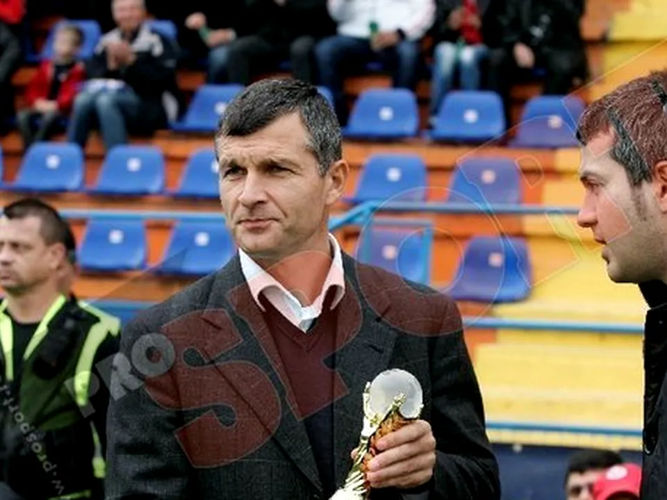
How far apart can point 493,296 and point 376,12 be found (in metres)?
6.30

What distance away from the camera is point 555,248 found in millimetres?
3729

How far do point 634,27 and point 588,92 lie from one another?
2595 millimetres

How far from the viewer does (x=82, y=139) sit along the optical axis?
10661 mm

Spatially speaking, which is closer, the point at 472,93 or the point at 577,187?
the point at 577,187

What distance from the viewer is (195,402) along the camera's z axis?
9.68ft

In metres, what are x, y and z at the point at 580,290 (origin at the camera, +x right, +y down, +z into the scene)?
(1.12, 0.18, 7.54)

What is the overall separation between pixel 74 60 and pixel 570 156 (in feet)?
24.2

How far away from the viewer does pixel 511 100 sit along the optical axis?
9890 mm

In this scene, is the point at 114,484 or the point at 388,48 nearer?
the point at 114,484

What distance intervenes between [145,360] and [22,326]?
2.17 m

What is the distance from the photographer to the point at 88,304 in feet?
17.2

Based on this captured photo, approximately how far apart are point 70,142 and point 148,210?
116 centimetres

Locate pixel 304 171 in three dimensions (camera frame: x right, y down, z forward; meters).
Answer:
(-0.05, -0.14, 3.06)

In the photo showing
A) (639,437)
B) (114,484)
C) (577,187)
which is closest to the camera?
(114,484)

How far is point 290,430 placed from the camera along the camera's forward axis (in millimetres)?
2937

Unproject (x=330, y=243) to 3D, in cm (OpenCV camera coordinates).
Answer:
(-1, -1, 315)

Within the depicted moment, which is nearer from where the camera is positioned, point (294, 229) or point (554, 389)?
point (294, 229)

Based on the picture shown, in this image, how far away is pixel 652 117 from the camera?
2.64 m

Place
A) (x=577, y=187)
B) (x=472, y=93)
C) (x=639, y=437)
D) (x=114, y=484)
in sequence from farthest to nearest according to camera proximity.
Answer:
(x=472, y=93), (x=639, y=437), (x=577, y=187), (x=114, y=484)

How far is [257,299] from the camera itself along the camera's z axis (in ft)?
9.92

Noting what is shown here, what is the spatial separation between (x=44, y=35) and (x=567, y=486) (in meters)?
7.85

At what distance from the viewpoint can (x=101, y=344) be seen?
15.9ft
